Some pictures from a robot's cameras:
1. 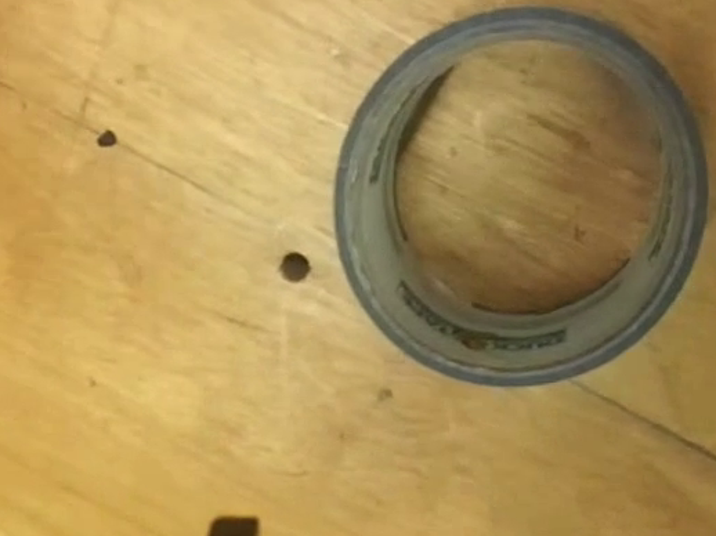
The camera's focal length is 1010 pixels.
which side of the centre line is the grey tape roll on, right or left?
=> Right.
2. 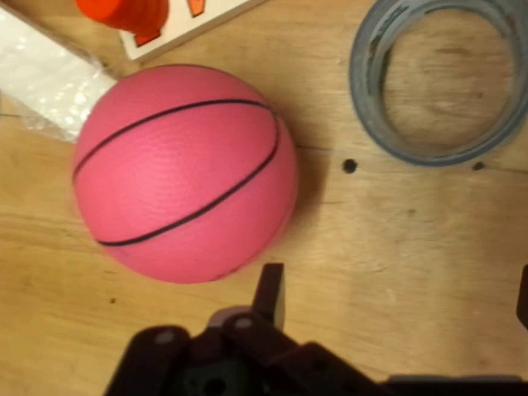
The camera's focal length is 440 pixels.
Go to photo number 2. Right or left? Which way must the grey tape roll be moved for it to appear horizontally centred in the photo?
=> Left.
